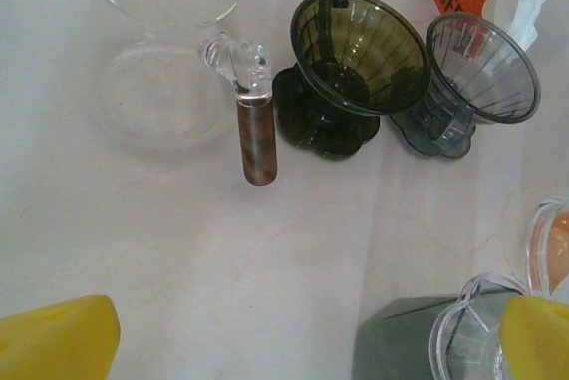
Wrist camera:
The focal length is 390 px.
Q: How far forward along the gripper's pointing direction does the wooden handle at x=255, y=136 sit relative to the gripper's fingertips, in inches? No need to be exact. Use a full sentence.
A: The approach depth from the fingertips to the wooden handle at x=255, y=136 is about 6 in.
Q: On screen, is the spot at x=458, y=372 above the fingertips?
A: No.
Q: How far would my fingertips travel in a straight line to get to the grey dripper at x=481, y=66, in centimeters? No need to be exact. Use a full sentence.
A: From the end effector fingertips to the grey dripper at x=481, y=66 it is 32 cm.
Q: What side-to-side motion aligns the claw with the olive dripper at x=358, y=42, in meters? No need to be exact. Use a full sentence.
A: Measured sideways from the fingers, the position of the olive dripper at x=358, y=42 is 0.04 m right.
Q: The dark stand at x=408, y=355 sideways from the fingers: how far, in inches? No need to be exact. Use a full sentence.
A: The lateral move that lines the hand up with the dark stand at x=408, y=355 is 2 in right.
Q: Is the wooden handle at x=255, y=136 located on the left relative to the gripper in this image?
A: yes
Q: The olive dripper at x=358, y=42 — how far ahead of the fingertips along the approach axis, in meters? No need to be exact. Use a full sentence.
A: Looking down the gripper's axis, the fingertips are behind the olive dripper at x=358, y=42 by 0.26 m.
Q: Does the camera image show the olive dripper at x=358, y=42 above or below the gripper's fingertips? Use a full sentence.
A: In the camera image, the olive dripper at x=358, y=42 is above the gripper's fingertips.
